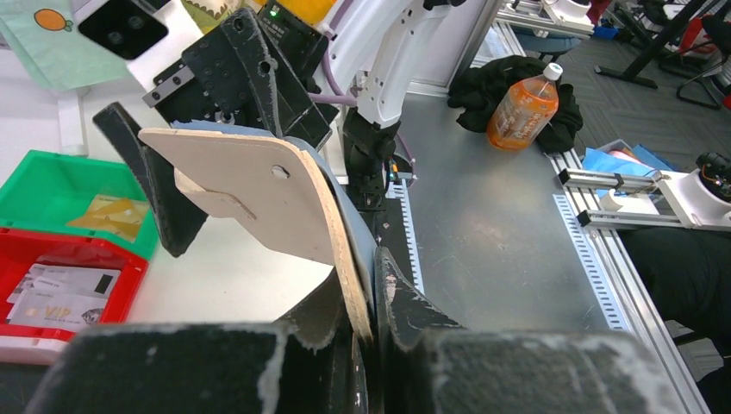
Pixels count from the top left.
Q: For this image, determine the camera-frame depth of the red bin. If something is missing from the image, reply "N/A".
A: 47.4cm
